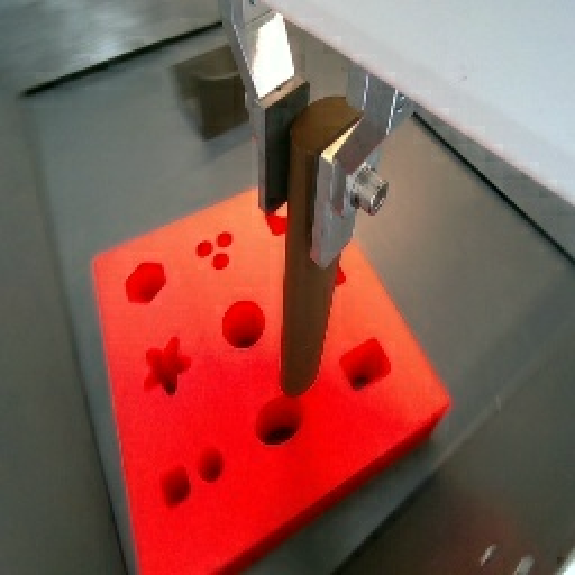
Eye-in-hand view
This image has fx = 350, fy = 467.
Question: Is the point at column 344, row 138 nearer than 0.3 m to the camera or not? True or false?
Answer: True

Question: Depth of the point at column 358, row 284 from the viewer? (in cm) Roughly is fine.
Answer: I'd estimate 31 cm.

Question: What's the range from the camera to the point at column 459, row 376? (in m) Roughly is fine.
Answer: Roughly 0.32 m.

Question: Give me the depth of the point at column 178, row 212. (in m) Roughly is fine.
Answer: That's 0.42 m.

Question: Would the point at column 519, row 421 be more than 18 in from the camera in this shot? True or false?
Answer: False

